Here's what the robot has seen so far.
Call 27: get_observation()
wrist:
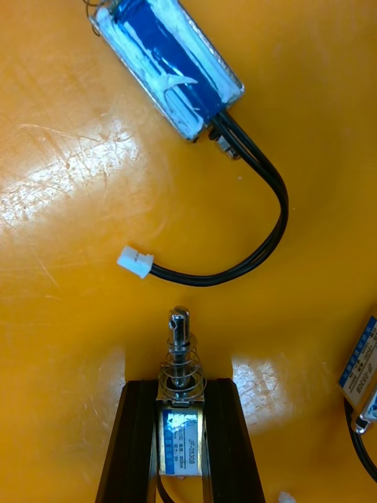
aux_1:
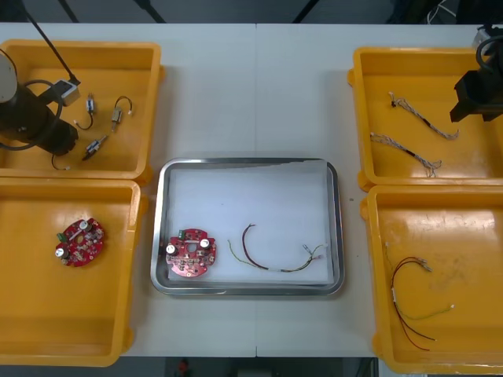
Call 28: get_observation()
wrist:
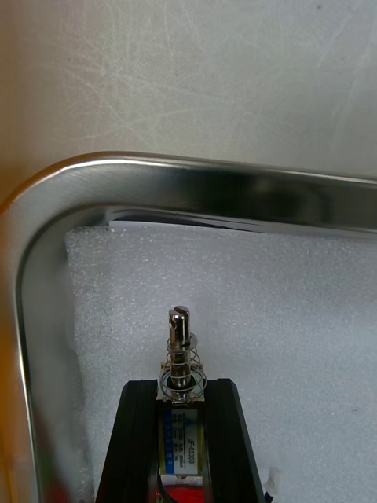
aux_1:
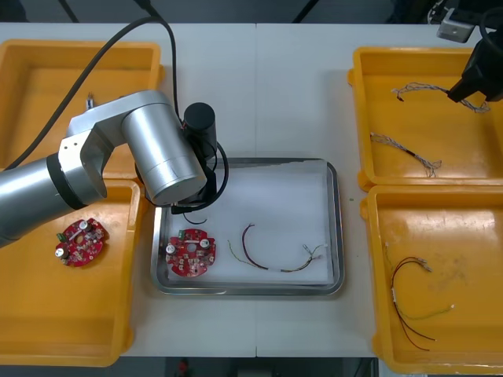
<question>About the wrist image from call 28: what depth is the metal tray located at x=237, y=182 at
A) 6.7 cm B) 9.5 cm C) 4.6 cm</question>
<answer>A</answer>
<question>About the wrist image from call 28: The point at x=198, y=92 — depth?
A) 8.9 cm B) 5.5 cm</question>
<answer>A</answer>
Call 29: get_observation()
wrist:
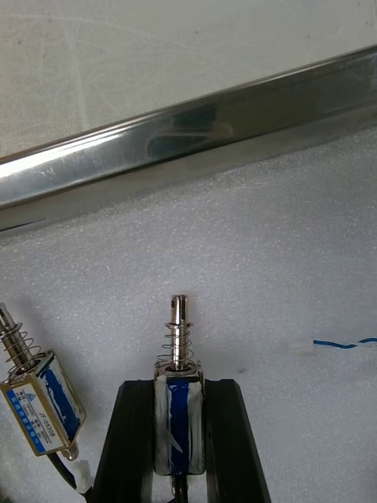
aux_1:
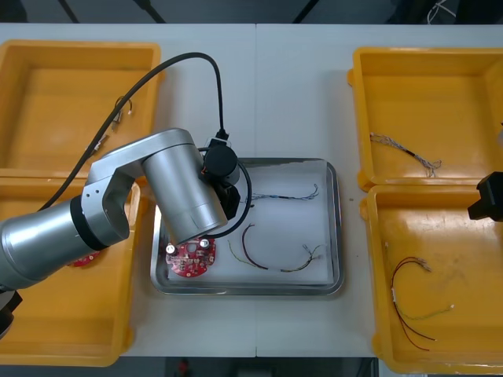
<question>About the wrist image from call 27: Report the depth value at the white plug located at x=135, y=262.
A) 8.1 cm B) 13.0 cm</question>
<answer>A</answer>
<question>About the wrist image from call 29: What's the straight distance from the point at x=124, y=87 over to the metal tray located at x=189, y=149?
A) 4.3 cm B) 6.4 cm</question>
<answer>A</answer>
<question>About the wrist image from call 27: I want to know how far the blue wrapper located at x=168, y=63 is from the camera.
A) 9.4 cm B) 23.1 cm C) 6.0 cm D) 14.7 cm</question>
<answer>C</answer>
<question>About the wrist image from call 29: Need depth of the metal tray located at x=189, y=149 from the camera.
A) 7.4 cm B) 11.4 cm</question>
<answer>A</answer>
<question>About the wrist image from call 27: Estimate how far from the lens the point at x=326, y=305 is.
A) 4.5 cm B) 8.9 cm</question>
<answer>B</answer>
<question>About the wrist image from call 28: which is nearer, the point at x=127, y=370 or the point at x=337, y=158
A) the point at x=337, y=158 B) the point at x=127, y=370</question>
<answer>A</answer>
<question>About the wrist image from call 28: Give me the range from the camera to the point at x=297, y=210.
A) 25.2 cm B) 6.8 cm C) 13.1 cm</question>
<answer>B</answer>
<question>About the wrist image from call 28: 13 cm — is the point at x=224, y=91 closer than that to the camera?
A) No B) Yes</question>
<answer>B</answer>
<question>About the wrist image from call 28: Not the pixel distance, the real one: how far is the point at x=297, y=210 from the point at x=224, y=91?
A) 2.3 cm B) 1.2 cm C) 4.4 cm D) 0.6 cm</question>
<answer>C</answer>
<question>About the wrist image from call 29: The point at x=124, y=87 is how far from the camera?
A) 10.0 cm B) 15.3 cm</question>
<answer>A</answer>
